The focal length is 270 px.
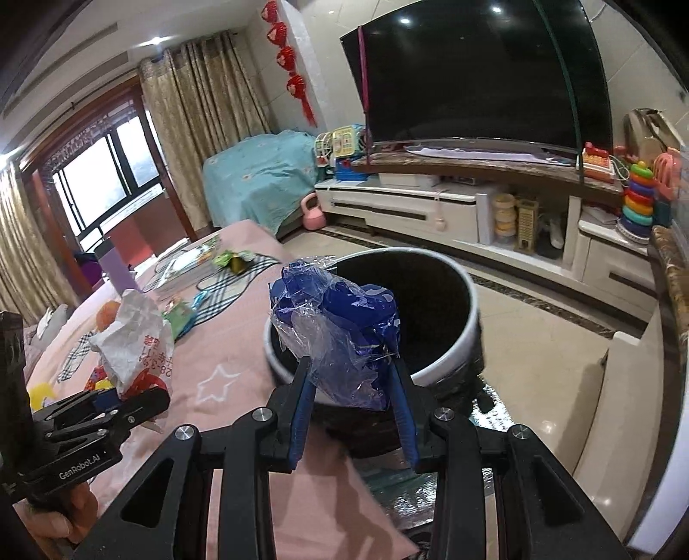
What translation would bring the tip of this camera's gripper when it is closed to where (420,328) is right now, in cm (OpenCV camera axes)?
(8.7, 0.4, 19.8)

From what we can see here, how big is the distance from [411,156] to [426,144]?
0.141 meters

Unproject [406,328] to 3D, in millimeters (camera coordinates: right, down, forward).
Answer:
(74, 42, 339)

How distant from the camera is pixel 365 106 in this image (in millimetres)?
1020

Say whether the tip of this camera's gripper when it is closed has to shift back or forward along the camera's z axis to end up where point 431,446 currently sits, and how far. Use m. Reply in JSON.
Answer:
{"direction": "back", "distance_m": 0.063}

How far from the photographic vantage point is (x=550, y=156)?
2.172 feet

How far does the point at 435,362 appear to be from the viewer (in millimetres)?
163

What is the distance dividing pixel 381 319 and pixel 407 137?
4.352 ft

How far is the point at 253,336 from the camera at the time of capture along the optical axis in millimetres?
288

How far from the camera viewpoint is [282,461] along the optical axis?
0.204 ft

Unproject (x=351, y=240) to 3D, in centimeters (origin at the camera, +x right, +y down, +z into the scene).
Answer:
(0.6, -33.0, 155.9)

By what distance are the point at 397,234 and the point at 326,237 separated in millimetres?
536

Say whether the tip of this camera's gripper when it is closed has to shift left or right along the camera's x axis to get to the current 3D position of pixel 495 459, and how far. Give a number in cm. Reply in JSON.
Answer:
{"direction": "right", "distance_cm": 4.3}

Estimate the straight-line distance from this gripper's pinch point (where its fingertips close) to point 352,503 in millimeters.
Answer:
114

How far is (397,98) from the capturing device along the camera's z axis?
39.60 inches

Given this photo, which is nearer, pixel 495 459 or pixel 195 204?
pixel 495 459

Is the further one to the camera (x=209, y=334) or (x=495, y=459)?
(x=209, y=334)

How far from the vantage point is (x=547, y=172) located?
59.9 centimetres

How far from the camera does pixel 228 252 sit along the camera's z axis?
18.43 inches

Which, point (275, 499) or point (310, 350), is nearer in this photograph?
point (310, 350)

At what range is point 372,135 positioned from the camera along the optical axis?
4.100 feet

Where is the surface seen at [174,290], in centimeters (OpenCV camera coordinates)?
(-37.5, -1.2, 47.8)

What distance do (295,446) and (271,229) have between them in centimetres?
179.2

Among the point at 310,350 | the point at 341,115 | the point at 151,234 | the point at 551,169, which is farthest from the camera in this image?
the point at 151,234

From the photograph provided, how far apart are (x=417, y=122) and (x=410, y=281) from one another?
1105mm

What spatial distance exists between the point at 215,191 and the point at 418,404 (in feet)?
7.590

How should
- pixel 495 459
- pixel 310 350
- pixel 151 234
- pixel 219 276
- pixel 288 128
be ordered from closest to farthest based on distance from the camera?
1. pixel 495 459
2. pixel 310 350
3. pixel 219 276
4. pixel 288 128
5. pixel 151 234
